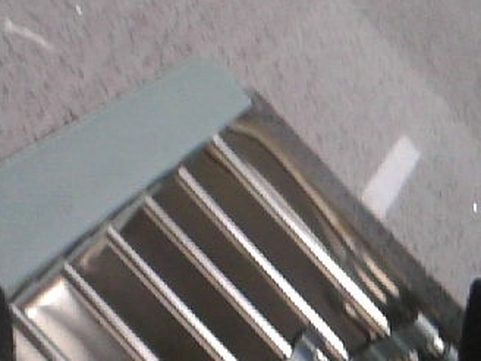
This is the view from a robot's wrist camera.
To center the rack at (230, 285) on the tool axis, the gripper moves 0.3 centimeters left and 12.3 centimeters down.
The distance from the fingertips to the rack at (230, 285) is 25.8 centimeters.
